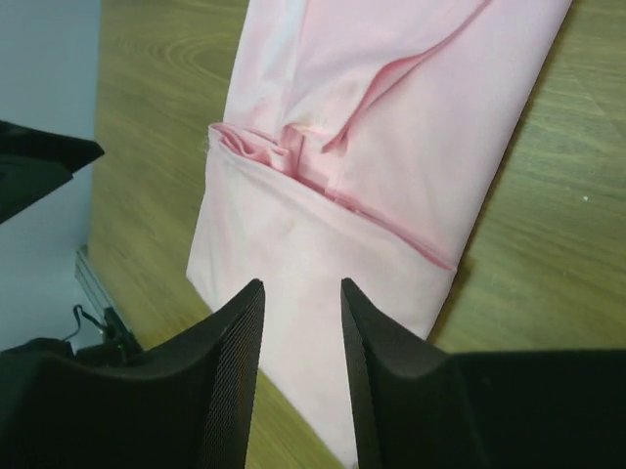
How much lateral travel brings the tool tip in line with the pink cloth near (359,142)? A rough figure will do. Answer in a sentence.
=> Relative to the jaws, the side-to-side position of the pink cloth near (359,142) is 32 mm right.
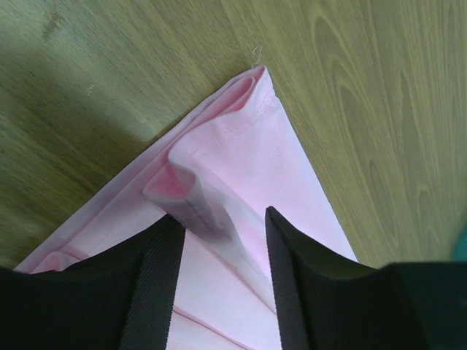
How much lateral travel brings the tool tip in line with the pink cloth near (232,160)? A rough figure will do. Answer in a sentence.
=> Relative to the jaws, the side-to-side position of the pink cloth near (232,160) is 4 mm right.
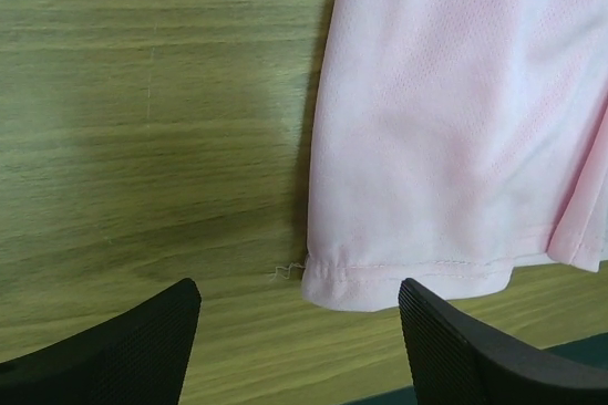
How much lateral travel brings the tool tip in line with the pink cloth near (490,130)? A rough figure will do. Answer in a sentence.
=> Relative to the jaws, the side-to-side position of the pink cloth near (490,130) is 81 mm right.
